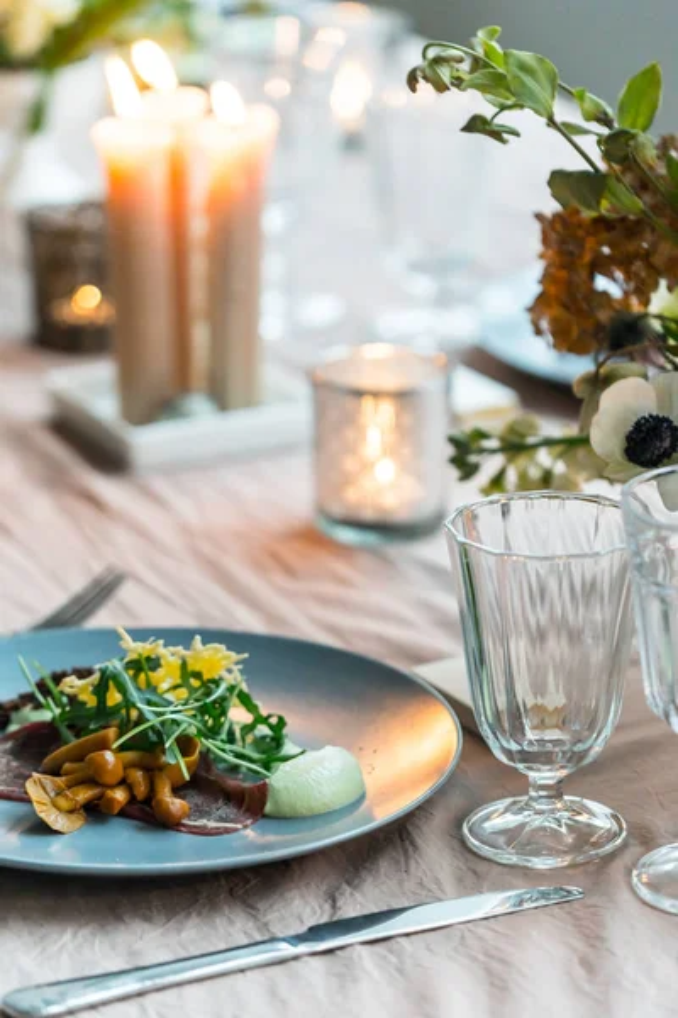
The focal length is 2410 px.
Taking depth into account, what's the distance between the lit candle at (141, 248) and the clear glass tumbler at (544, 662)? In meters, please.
about 0.487 meters

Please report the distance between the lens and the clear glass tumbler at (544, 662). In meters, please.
about 0.817 meters

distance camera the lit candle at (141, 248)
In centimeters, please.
about 123.3 centimeters

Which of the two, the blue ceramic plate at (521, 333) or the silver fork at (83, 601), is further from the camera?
the blue ceramic plate

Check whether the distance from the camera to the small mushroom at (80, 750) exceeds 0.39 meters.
yep

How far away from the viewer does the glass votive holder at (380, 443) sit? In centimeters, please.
about 113.2 centimeters

